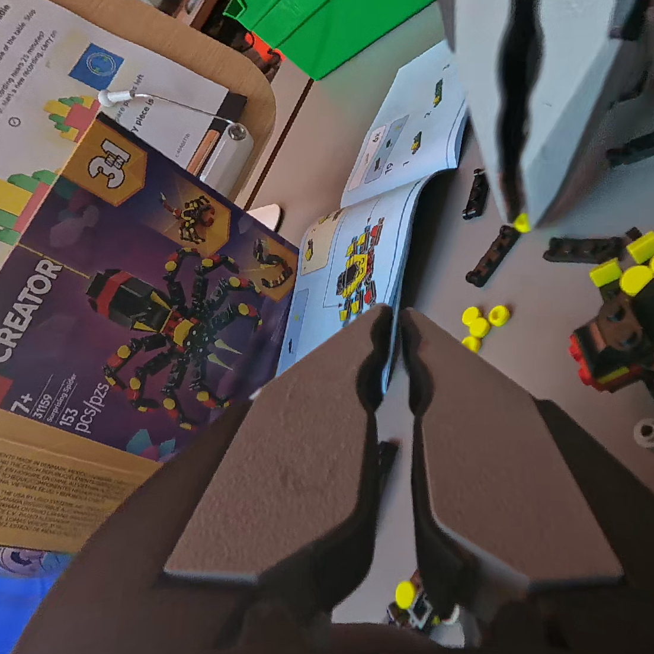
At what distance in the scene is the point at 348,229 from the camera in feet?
0.89

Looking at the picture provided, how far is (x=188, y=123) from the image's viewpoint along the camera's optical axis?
367 mm

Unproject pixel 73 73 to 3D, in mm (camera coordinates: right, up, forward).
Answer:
(-166, 170, 365)

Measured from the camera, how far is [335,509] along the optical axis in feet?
0.24

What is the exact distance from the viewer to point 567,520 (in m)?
0.07

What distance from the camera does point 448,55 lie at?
318mm

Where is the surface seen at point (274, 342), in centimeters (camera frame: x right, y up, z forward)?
(-2.9, -1.1, 30.2)

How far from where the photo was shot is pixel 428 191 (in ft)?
0.86

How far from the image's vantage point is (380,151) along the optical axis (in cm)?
32.1

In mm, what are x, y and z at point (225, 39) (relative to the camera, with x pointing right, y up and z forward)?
(-358, 1087, 1973)

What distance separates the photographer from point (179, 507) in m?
0.08

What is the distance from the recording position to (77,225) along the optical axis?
0.25 meters

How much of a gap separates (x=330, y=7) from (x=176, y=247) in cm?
29.4
